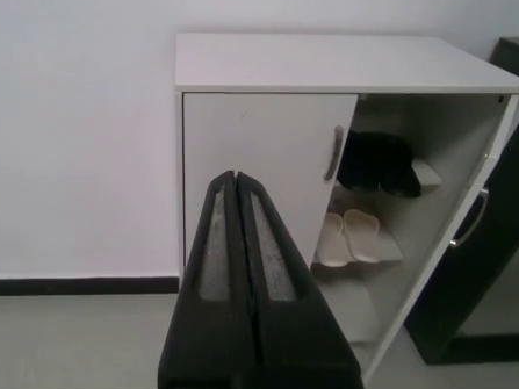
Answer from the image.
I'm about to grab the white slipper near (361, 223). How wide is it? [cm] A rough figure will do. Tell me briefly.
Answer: Maybe 7 centimetres.
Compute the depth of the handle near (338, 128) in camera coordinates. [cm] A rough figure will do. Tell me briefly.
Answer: 50 centimetres or so.
